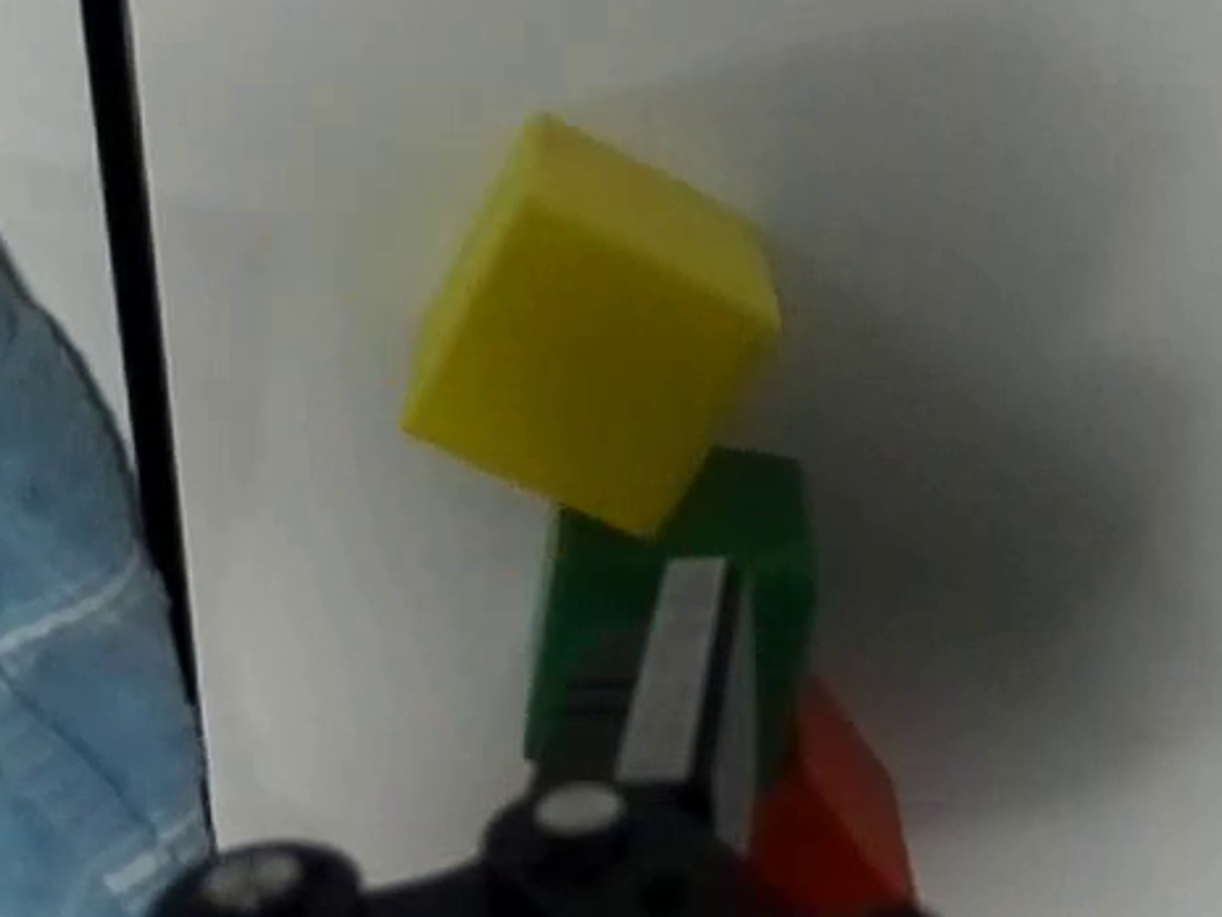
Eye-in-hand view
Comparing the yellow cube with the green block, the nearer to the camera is the yellow cube.
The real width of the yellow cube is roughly 5.2 cm.
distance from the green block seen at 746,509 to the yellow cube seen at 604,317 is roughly 6.9 cm
